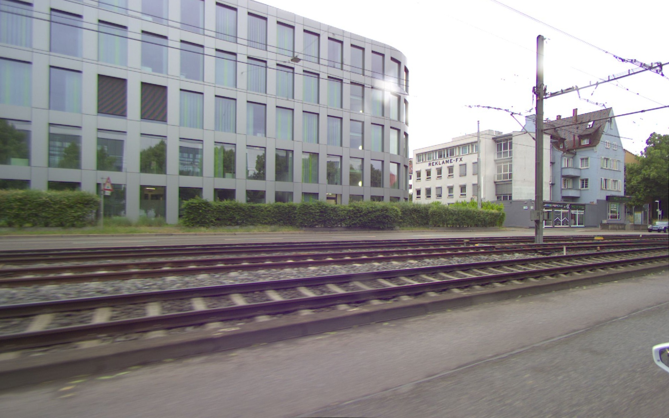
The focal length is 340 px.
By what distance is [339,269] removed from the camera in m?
8.28

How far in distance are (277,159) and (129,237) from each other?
19774mm

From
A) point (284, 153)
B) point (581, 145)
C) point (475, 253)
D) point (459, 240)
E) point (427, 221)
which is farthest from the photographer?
point (581, 145)

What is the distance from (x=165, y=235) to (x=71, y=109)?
13.1 meters

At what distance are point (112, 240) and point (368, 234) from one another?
41.7ft

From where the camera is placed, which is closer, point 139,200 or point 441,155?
point 139,200

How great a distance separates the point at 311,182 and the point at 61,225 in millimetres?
18133

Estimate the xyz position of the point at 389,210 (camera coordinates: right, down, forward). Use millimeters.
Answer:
(3956, -99, 25890)

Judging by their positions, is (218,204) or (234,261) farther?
(218,204)

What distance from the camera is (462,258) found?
35.5ft

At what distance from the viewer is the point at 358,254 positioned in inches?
447

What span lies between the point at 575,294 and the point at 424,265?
3.05m

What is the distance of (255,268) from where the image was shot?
26.6 feet

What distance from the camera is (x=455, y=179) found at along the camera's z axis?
53.6m

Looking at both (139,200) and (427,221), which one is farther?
(427,221)

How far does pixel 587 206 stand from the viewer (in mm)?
49604

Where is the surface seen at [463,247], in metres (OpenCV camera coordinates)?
(5.17, 1.40, 14.00)

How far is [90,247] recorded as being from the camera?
1130 cm

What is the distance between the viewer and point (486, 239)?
17.8 metres

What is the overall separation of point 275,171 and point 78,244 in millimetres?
22799

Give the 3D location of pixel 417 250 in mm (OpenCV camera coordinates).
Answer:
(2965, 1374, 12643)

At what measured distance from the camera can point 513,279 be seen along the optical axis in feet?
24.2

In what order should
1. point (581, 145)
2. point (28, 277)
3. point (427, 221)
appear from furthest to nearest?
point (581, 145) → point (427, 221) → point (28, 277)
